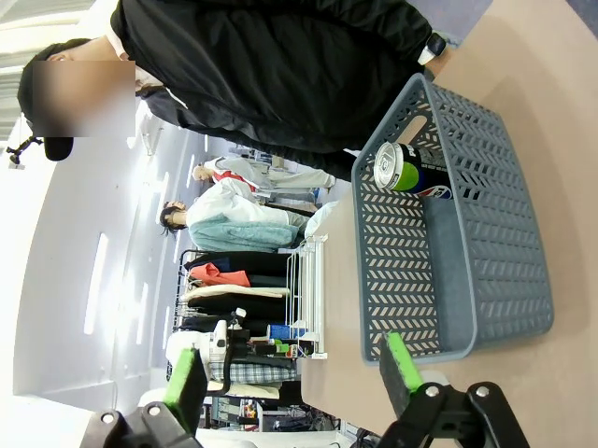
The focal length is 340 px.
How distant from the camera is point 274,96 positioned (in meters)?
0.66

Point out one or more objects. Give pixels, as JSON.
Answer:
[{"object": "grey-blue basket", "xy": [439, 309]}]

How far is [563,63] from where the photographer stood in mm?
282

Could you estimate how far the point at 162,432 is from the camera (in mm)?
84
